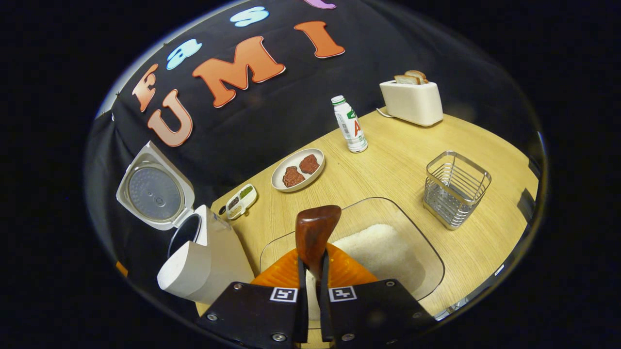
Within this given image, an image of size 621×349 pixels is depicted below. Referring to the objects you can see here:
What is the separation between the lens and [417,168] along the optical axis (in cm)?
30.3

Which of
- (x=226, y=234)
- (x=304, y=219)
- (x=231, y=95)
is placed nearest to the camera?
(x=304, y=219)

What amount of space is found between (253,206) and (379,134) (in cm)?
52.4

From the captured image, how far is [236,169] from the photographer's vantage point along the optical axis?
71.1 cm

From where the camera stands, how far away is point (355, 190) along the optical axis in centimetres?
35.4

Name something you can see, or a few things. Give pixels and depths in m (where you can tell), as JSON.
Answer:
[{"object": "wooden spoon", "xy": [315, 232], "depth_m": 0.091}, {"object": "clear shallow tray", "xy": [427, 252]}]

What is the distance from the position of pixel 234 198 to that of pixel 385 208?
22.50 inches

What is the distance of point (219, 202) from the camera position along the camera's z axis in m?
0.685

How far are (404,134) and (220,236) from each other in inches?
23.30

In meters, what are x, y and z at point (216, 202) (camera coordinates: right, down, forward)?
(-0.515, 0.151, 0.716)

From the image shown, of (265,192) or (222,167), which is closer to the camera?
(265,192)

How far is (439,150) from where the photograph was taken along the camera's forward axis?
0.296 metres

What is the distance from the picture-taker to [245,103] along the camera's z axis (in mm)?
543

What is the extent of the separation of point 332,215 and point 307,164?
1.448ft

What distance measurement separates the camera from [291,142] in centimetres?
70.4

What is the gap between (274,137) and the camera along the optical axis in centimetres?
67.1

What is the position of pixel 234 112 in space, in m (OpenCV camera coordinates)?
(-0.330, -0.318, 0.552)

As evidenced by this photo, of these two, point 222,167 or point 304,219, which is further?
point 222,167
